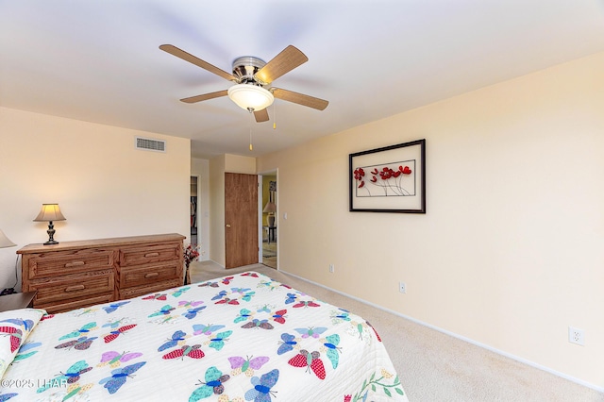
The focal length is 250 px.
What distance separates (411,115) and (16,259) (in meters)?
4.68

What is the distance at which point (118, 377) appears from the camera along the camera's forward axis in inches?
39.7

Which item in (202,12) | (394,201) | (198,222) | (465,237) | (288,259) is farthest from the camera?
(198,222)

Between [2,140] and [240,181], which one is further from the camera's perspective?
[240,181]

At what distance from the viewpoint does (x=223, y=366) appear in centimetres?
109

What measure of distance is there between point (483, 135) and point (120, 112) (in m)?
3.78

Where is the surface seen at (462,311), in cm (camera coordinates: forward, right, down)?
(241, 157, 108)

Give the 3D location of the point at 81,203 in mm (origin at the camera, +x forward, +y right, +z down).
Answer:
(3082, -2752, 29)

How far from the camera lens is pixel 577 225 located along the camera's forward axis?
1.85 m

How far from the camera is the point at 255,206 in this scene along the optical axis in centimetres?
545

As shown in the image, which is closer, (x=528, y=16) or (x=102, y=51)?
(x=528, y=16)

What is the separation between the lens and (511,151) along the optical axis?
2.13 m

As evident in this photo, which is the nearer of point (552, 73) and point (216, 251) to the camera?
point (552, 73)

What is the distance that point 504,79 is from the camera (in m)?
2.11

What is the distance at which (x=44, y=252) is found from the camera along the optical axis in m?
2.44

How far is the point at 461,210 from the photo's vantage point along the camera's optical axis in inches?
95.5

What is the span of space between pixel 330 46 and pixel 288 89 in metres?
0.69

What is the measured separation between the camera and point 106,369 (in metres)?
1.06

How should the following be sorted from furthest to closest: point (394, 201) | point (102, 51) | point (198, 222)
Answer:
point (198, 222)
point (394, 201)
point (102, 51)

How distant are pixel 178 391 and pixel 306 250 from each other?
10.9ft

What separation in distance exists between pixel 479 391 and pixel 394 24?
252cm

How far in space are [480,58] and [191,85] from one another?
7.58ft

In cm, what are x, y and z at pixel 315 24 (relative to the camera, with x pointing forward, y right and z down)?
(144, 8, -103)
